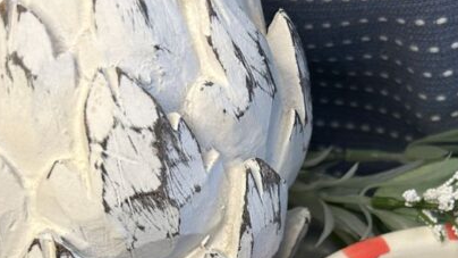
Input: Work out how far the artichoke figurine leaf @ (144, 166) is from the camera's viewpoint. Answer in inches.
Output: It's 13.3 in away.
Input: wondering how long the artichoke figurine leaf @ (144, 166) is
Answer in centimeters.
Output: around 4.7 cm
